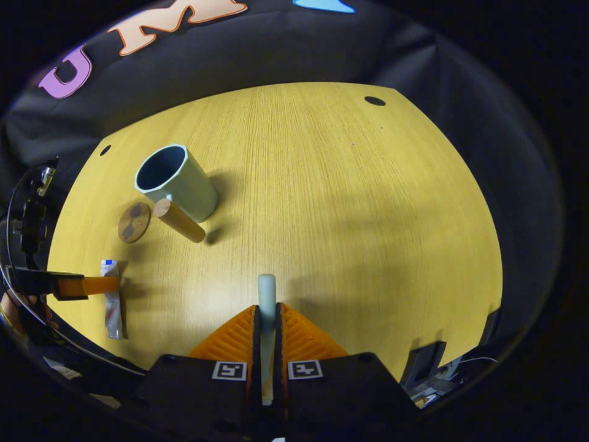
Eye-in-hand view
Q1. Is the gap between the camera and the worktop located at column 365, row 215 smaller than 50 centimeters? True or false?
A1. True

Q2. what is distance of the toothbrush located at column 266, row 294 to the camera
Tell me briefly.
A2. 13.0 centimeters or so.

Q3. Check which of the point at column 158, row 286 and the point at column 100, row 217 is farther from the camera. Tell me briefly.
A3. The point at column 100, row 217, by depth.

